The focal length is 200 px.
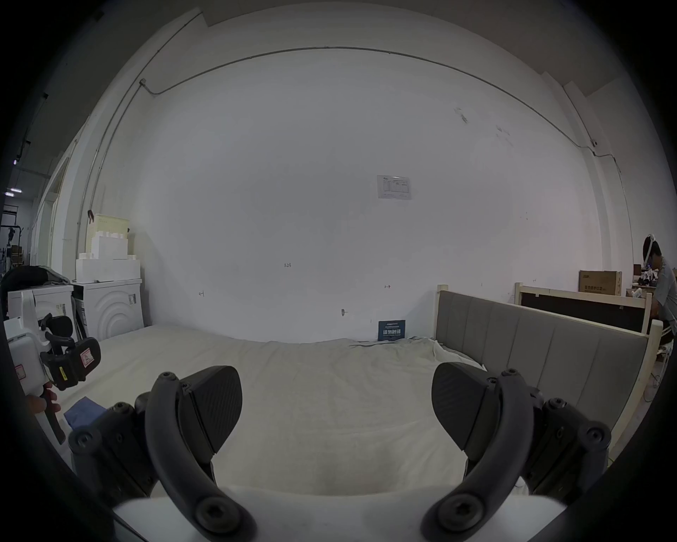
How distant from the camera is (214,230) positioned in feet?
3.850

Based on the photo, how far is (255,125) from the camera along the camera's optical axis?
45.58 inches

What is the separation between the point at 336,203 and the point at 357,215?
146 millimetres

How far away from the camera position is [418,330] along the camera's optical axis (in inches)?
47.51

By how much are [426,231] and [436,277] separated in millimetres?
308

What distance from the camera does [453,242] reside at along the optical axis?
1.206m

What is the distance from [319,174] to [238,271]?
0.809 meters

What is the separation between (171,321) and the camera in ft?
3.842

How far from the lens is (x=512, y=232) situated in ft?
3.980

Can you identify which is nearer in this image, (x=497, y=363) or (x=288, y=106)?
(x=497, y=363)

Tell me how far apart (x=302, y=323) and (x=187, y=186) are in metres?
1.353

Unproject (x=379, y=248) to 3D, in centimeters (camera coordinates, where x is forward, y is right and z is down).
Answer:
(119.7, 25.0, -14.0)

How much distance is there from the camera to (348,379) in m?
0.711

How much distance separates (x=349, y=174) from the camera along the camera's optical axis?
3.885ft

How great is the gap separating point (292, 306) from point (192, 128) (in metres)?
1.781

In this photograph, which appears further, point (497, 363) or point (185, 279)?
point (185, 279)

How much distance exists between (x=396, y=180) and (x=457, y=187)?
0.474 metres

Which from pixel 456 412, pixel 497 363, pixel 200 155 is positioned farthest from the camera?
pixel 200 155

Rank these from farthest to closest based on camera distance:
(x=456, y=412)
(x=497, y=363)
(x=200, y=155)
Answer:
(x=200, y=155)
(x=497, y=363)
(x=456, y=412)

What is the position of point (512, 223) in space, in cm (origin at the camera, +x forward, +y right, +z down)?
(121.2, 142.6, -39.8)

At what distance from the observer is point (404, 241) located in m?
1.200

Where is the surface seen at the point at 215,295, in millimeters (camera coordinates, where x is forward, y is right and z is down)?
(1178, -825, 163)
